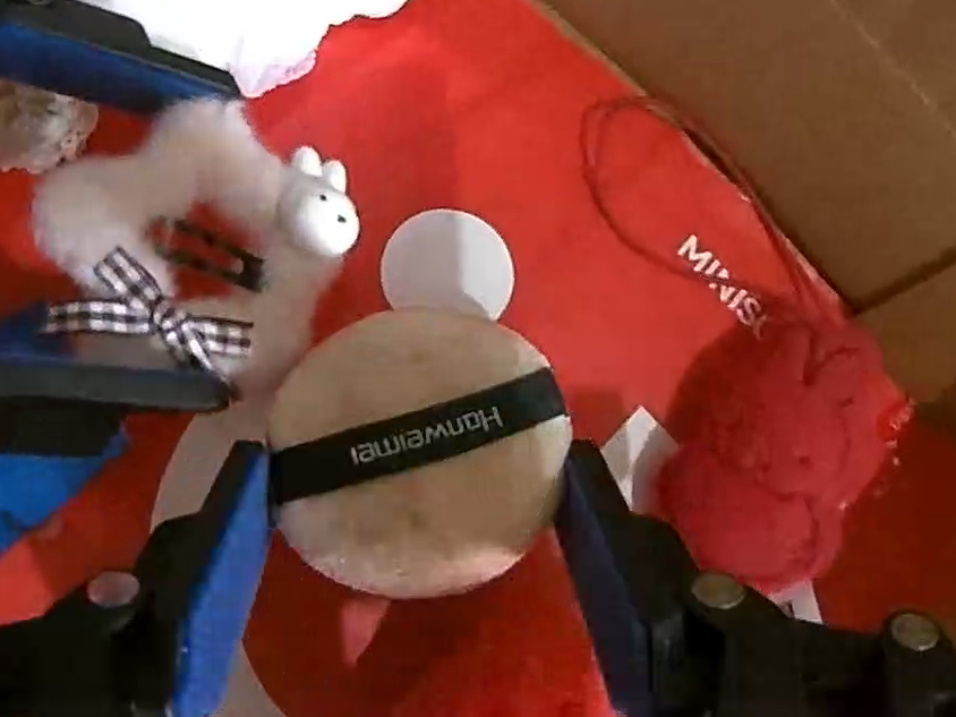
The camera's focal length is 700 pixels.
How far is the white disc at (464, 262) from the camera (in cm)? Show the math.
Actual size ≈ 3.2 cm
Endpoints: (382, 253), (515, 268)
Size in pixels = sqrt((515 - 382)^2 + (268 - 253)^2) = 134 px
Distance = focal length * actual size / size in pixels = 700 * 3.2 / 134 = 16.7 cm
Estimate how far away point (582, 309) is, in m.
0.16
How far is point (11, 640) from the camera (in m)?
0.07
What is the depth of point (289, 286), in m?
0.13
